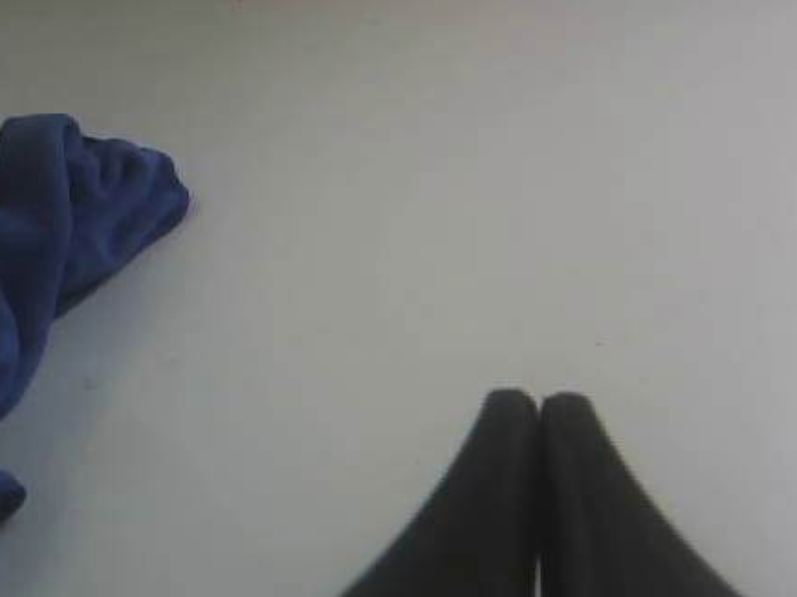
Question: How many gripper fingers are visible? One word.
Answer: Two

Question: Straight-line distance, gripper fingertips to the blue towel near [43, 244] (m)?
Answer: 0.331 m.

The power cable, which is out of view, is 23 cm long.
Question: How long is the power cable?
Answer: 23 cm long

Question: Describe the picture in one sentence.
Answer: A crumpled blue cloth lies at the left of a plain, pale surface, with a dark gripper's fingers reaching in from the bottom.

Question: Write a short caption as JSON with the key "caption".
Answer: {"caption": "Crumpled blue cloth on a pale surface, with dark gripper fingers in front"}

